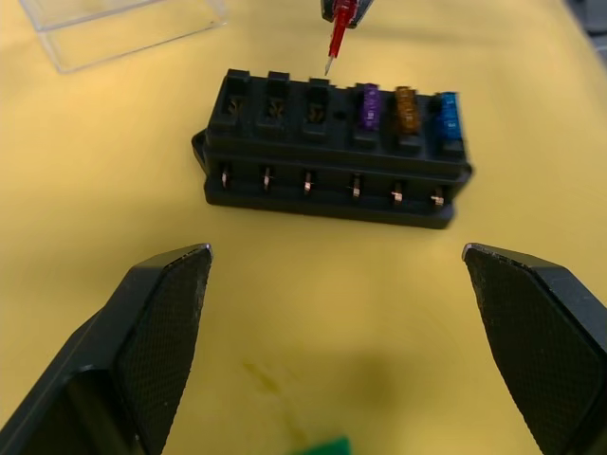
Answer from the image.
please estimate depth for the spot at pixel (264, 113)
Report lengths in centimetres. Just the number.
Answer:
13.9
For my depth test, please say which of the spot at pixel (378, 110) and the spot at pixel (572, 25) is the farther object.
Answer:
spot at pixel (572, 25)
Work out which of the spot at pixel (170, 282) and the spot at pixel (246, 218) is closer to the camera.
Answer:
spot at pixel (170, 282)
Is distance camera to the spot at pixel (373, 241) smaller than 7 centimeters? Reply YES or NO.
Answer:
NO
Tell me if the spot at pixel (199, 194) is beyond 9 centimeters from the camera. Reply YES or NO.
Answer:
YES
